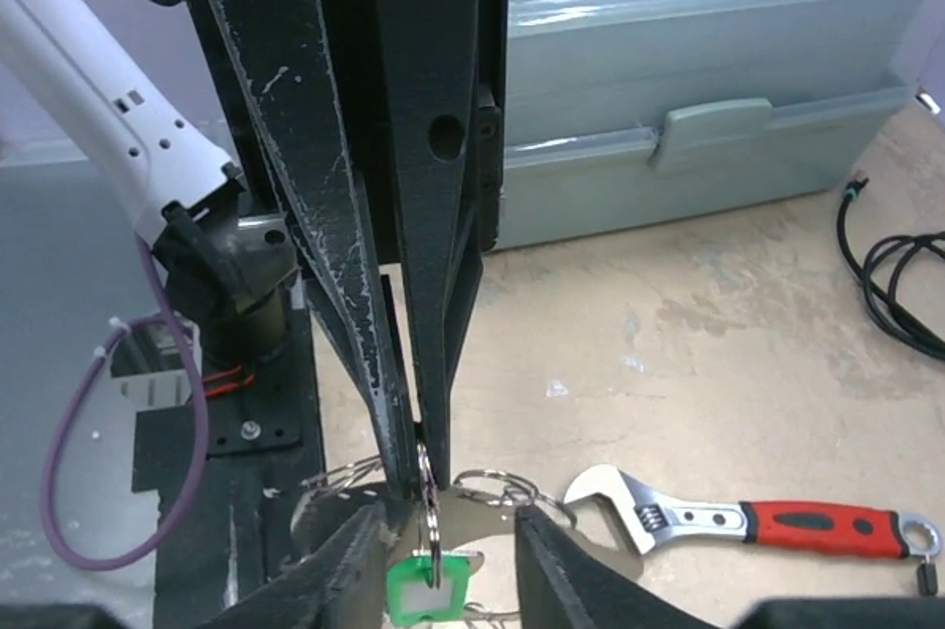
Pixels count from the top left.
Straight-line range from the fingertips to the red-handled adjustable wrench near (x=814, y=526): 395 mm.
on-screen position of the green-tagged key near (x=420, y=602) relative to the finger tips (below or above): Below.
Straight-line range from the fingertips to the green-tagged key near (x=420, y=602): 49 mm.
